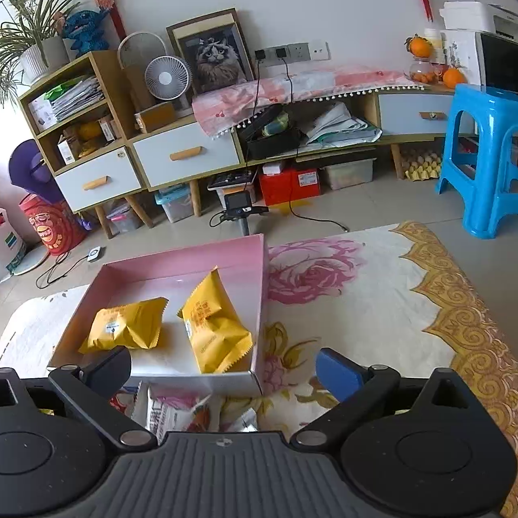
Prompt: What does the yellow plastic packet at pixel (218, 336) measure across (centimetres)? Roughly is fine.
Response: roughly 5cm

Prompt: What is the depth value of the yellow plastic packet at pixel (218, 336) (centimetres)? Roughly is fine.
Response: roughly 27cm

